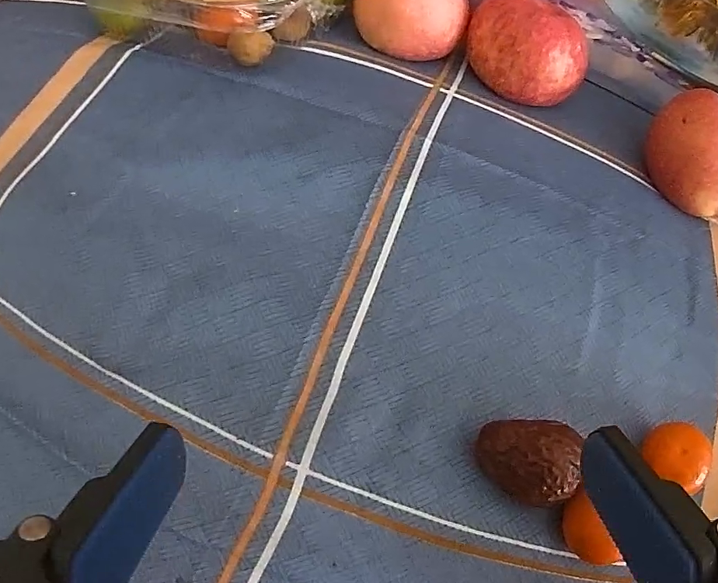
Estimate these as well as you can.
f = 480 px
Give me the range from the camera to the spot at pixel 440,29.
A) 10 inches B) 6 inches

A) 10 inches

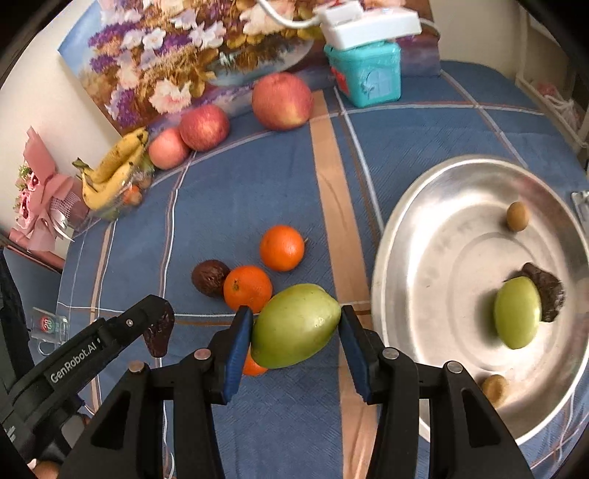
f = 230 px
Give me the range from the camera to the spot at pixel 165,143.
A) 11 inches B) 16 inches

A) 11 inches

